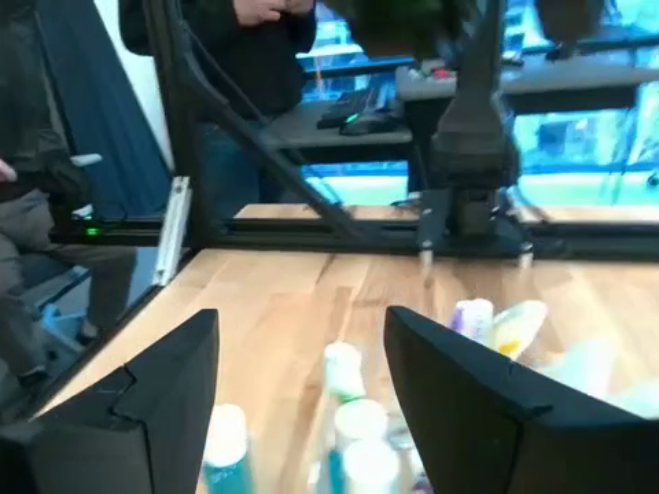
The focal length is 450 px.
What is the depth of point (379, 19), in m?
0.28
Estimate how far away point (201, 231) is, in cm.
62.7
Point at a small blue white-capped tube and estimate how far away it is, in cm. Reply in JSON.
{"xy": [372, 461], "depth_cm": 18.4}
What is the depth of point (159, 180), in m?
3.16
